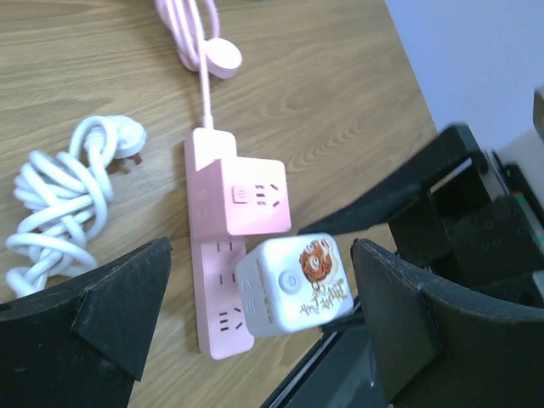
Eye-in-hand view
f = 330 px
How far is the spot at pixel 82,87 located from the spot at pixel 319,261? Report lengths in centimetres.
23.7 centimeters

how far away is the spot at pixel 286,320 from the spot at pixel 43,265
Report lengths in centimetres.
It's about 15.8 centimeters.

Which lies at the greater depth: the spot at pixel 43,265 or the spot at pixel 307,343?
The spot at pixel 307,343, I'd say.

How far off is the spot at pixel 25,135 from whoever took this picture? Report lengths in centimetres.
The spot at pixel 25,135 sits about 24.2 centimeters away.

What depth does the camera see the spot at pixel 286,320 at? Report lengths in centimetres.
About 18.9 centimeters from the camera.

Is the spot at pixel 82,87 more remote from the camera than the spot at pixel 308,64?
nope

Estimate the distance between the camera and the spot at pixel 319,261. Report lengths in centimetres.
I'd say 21.3 centimeters.

